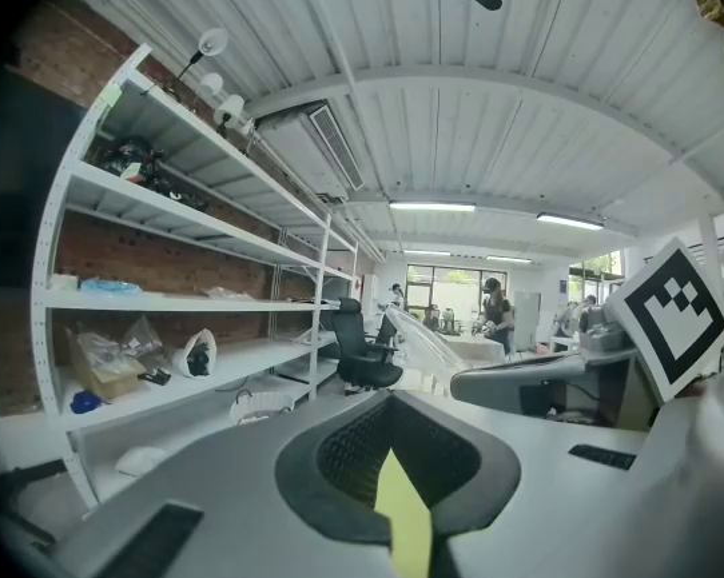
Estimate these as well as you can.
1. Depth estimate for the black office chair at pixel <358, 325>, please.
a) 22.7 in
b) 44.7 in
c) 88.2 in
c)
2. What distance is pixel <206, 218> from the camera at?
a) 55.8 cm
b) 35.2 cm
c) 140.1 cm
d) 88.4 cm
d)
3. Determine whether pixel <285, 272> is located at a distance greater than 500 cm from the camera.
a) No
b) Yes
a)
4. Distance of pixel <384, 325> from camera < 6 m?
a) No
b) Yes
b)
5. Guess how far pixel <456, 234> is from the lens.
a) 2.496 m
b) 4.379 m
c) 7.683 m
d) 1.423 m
b)
